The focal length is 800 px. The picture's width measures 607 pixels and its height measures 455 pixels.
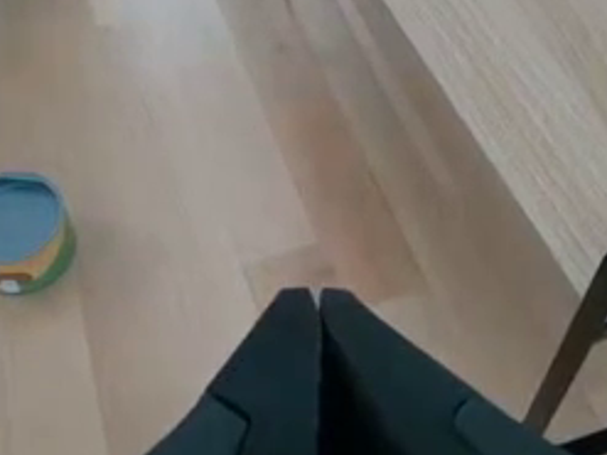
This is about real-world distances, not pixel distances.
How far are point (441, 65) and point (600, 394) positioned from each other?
0.629ft

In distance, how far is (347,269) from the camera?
45.8 cm

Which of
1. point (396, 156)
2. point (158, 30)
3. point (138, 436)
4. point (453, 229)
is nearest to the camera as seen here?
point (138, 436)

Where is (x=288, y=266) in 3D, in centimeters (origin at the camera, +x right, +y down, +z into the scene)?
(-1.0, 2.2, 45.8)

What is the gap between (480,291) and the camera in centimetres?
45.0

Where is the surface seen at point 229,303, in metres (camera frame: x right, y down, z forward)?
(-0.042, 0.042, 0.444)

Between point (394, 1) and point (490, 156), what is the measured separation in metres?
0.10

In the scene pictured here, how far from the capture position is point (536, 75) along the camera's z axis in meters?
0.34

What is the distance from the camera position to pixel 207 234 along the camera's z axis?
47.1 cm

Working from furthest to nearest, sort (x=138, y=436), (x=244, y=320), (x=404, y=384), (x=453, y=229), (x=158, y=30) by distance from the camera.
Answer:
(x=158, y=30), (x=453, y=229), (x=244, y=320), (x=138, y=436), (x=404, y=384)

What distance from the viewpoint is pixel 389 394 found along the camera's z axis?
0.07 meters

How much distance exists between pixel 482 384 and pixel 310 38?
28.1cm

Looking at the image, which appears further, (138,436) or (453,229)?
(453,229)

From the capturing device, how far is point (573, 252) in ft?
0.94

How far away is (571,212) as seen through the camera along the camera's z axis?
296 millimetres

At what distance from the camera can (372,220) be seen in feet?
1.57

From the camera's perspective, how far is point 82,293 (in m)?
0.45

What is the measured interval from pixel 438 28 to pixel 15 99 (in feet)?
1.05

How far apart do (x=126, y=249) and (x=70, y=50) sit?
18.9 cm

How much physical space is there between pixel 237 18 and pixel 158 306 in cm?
24.8

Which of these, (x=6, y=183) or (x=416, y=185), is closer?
(x=6, y=183)

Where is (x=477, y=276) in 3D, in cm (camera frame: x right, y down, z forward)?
(9.6, 2.7, 45.5)

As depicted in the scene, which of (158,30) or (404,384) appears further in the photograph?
(158,30)
